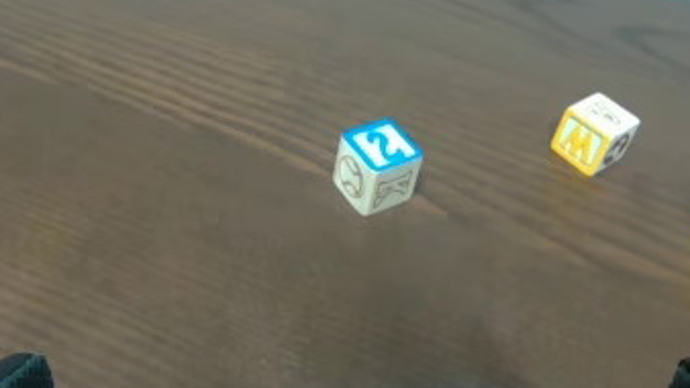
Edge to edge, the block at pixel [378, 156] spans 4.4cm.
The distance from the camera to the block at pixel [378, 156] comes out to 30.4cm.
